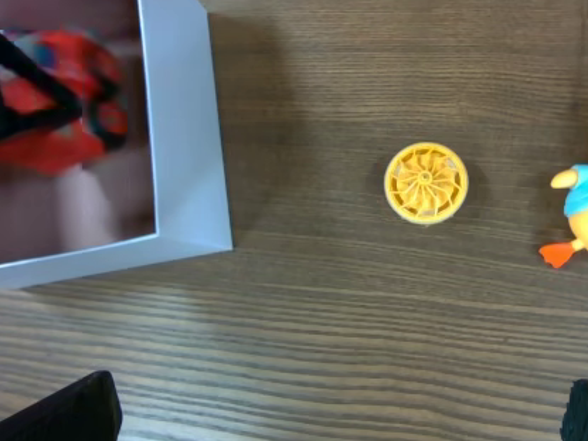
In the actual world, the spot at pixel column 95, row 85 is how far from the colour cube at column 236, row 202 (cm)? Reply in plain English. The camera can't see the colour cube from here.
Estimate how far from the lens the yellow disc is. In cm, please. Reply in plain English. Close to 27.7 centimetres.
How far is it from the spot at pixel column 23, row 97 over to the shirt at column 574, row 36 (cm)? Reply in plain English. This photo doesn't show any shirt.
